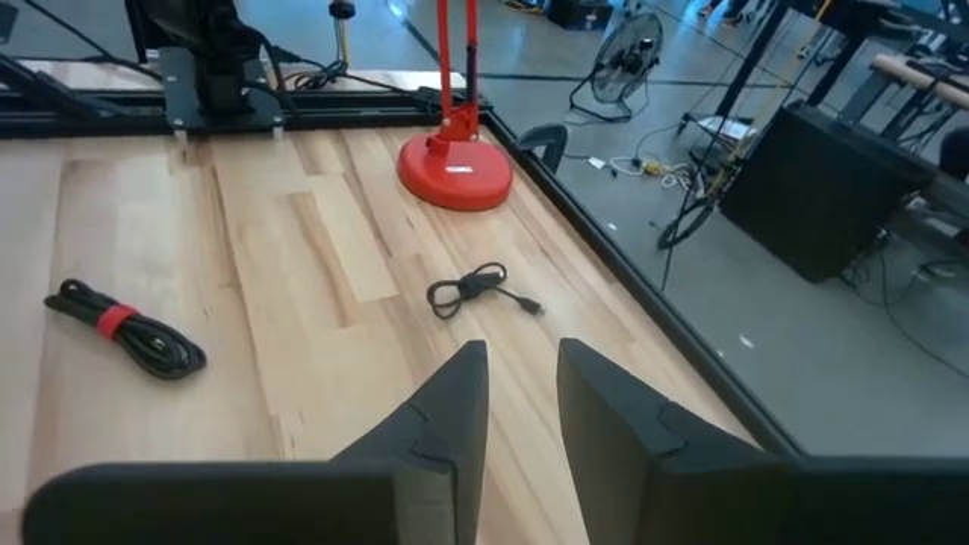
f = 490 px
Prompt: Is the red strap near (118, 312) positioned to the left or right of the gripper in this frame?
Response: left

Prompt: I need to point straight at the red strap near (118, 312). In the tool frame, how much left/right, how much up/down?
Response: 27.8cm to the left, then 9.6cm down

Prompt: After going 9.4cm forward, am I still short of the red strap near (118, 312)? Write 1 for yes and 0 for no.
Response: 1

